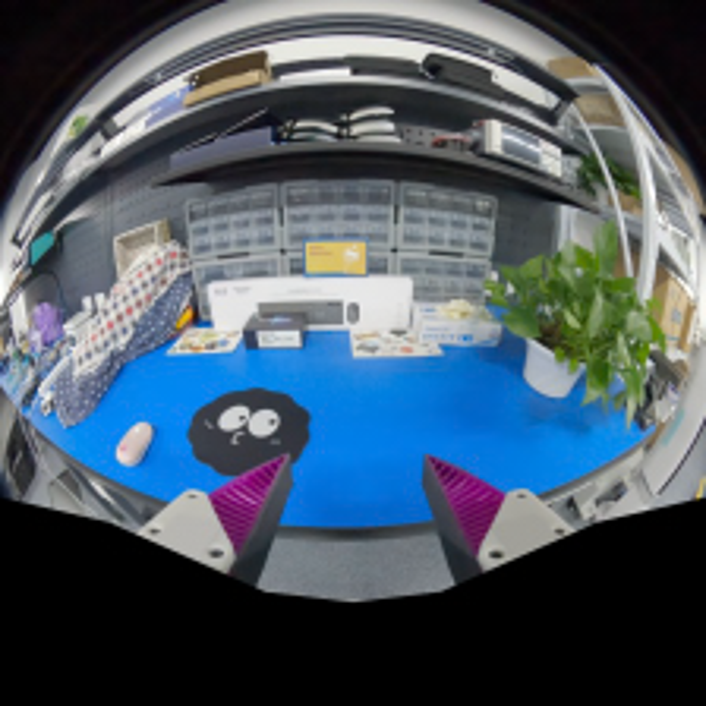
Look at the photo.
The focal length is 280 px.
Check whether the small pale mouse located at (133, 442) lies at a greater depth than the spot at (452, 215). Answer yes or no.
no
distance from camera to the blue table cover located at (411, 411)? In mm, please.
The depth is 462 millimeters.
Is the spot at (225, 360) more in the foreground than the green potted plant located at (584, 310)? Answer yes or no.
no
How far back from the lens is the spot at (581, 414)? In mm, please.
Somewhere near 415 millimeters.
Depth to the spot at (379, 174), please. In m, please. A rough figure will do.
It's about 0.71 meters away.
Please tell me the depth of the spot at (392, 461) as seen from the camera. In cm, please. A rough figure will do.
Roughly 37 centimeters.
